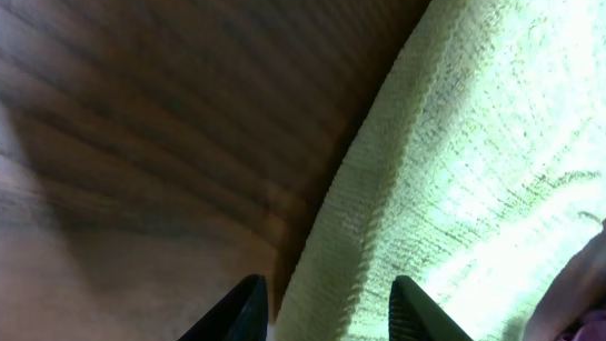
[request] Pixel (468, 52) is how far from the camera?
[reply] 11.5 centimetres
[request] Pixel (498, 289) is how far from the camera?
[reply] 24.2 centimetres
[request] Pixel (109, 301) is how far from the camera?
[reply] 10.3 centimetres
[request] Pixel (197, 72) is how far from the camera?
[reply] 8.4 centimetres
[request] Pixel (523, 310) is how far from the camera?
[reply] 28.1 centimetres
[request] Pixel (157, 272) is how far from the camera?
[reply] 10.6 centimetres
